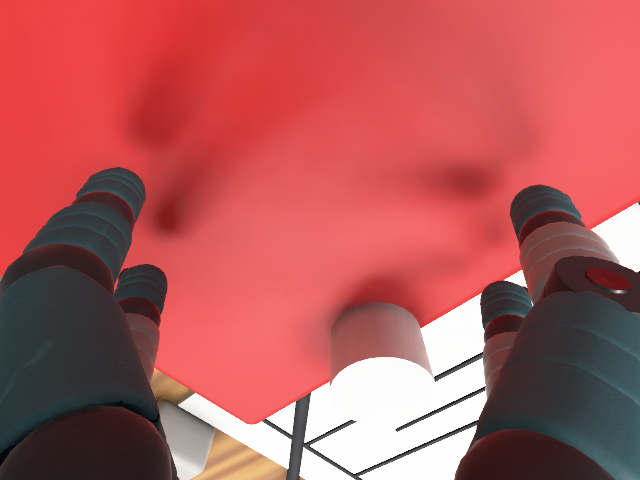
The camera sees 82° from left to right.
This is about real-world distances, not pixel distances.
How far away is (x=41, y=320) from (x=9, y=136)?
4.67 inches

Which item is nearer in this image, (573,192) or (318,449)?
(573,192)

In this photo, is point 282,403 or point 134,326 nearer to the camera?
point 134,326

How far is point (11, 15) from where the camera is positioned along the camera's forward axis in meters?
0.115

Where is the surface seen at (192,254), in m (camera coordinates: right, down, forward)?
(-0.055, 0.006, 0.160)

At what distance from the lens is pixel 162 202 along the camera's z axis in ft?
0.483

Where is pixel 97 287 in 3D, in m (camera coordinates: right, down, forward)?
(-0.040, 0.009, 0.066)

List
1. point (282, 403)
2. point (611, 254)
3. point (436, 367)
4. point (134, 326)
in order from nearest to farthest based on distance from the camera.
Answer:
point (611, 254), point (134, 326), point (282, 403), point (436, 367)

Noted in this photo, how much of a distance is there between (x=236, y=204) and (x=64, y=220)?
6.8cm

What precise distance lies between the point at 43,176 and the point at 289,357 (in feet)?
0.439

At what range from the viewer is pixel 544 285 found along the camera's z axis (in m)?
0.079

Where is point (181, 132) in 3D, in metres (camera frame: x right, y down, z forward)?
(-0.050, -0.038, 0.132)

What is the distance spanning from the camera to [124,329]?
6.2 cm

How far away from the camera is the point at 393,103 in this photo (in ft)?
0.410

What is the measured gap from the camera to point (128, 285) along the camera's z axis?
12.4 cm

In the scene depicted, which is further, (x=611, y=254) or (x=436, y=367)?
(x=436, y=367)

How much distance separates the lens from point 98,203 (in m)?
0.092

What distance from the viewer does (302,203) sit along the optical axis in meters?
0.145

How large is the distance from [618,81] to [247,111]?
0.122 m

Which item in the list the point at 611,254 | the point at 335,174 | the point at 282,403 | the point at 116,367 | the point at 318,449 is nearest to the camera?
the point at 116,367

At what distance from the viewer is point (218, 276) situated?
0.542 feet

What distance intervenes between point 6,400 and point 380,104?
0.390ft
